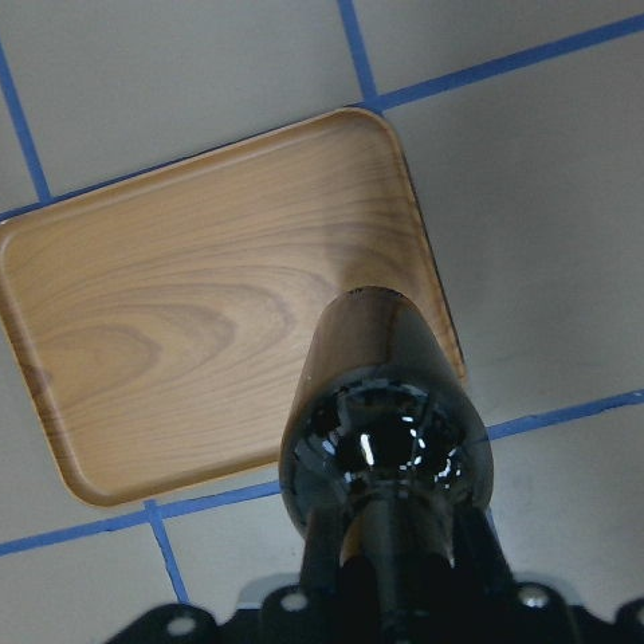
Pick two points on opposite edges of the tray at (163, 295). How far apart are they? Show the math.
Actual span: about 31.0 cm
Edge pixels: (24, 380), (427, 244)
Apparent span = sqrt((427 - 24)^2 + (380 - 244)^2) = 425 px
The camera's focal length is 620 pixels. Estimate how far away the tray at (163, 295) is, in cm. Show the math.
Depth = focal length * actual span / apparent span = 620 * 31.0 / 425 = 45.2 cm
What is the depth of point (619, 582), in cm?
45.6
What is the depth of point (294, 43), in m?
0.412
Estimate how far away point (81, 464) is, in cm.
46.9
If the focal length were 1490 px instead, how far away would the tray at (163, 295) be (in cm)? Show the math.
Depth = focal length * actual span / apparent span = 1490 * 31.0 / 425 = 108.7 cm
